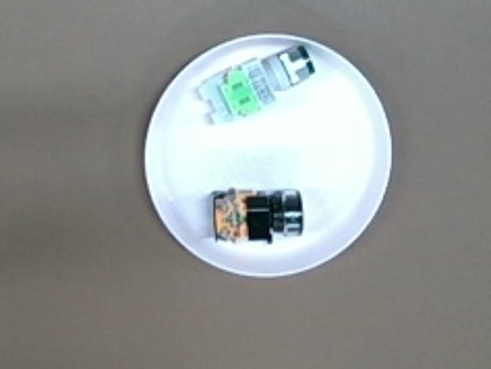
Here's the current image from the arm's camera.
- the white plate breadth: 18 cm.
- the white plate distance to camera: 61 cm.
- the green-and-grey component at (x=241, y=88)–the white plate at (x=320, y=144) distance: 8 cm.
